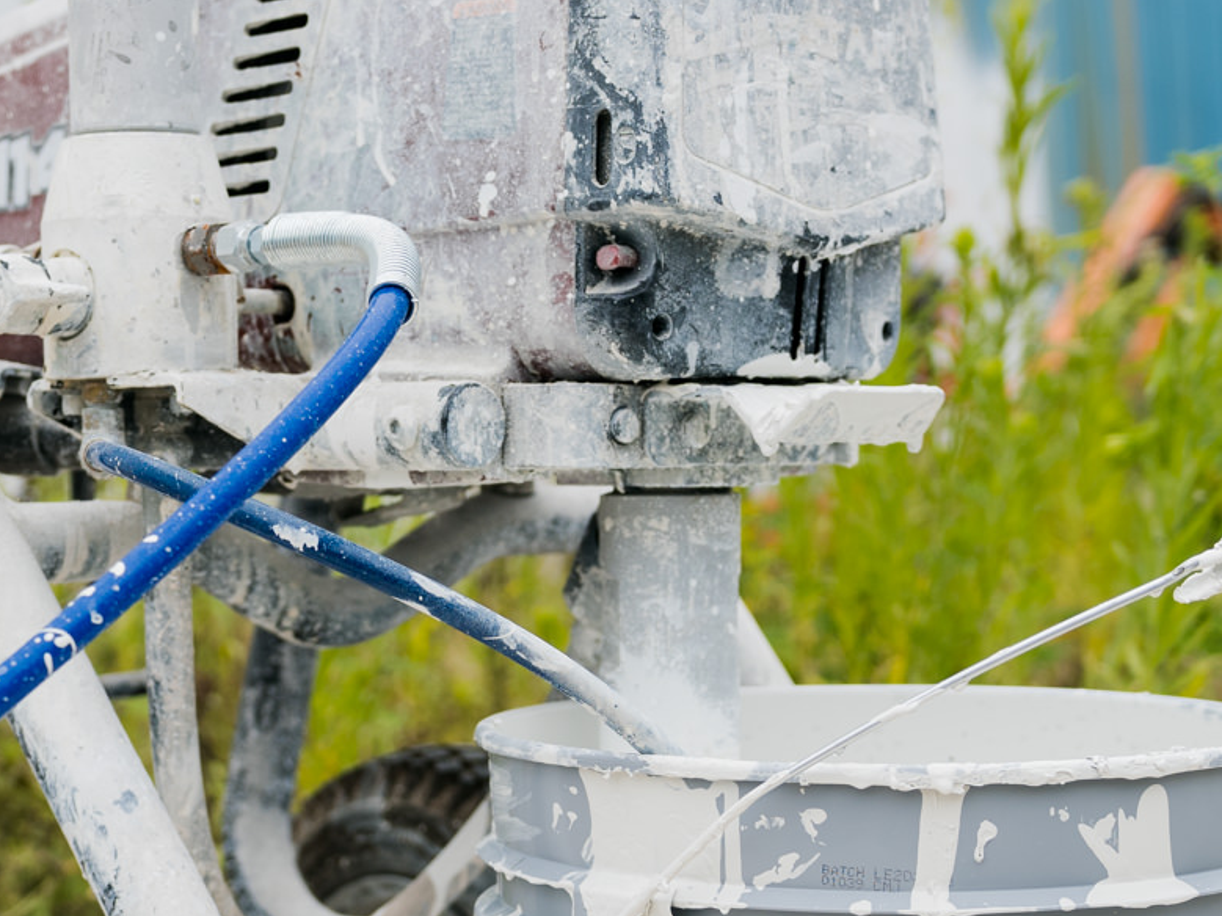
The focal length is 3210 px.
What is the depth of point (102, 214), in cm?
116.7
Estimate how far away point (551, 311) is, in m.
1.16
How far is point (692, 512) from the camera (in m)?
1.23
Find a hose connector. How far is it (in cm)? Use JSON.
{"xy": [306, 248], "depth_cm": 113.2}
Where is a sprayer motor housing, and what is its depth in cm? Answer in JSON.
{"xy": [545, 119], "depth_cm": 114.6}
